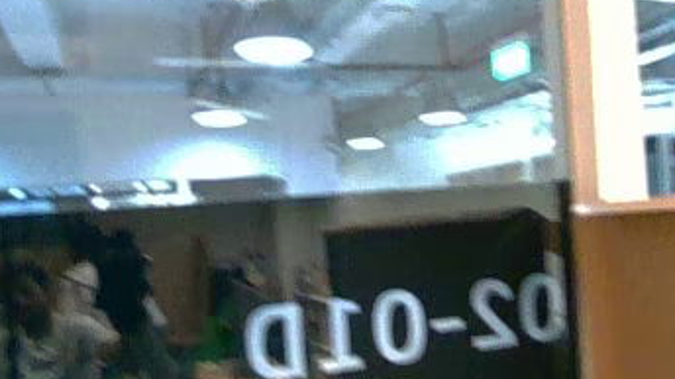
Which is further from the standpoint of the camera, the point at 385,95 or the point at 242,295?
the point at 385,95

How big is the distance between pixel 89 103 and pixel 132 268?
199 mm

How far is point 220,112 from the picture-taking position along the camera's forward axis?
31.04 inches

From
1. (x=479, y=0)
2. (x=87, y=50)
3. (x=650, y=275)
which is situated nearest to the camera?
(x=650, y=275)

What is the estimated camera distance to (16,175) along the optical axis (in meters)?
0.71

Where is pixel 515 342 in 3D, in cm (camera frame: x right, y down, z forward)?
(23.4, 20.2, 82.9)

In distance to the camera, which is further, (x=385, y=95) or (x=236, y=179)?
(x=385, y=95)

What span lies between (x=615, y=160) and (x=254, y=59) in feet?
1.65

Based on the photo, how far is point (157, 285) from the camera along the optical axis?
728mm

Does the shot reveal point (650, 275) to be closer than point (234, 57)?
Yes

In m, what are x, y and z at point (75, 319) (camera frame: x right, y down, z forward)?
(-0.293, 0.145, 0.702)

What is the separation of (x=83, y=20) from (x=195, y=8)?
0.435ft

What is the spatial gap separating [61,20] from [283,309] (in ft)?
1.40

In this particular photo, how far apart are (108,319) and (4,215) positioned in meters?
0.16

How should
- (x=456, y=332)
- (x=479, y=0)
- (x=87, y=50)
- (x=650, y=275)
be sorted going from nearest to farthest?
1. (x=650, y=275)
2. (x=87, y=50)
3. (x=456, y=332)
4. (x=479, y=0)

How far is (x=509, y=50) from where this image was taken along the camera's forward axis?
35.45 inches

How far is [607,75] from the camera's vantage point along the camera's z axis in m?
0.88

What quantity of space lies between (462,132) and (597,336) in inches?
12.32

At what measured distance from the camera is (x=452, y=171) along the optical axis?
33.66 inches

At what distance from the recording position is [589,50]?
877 millimetres

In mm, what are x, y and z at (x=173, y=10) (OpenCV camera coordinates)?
(-201, -218, 793)

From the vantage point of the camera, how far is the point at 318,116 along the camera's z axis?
2.690ft

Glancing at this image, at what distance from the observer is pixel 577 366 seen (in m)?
0.86
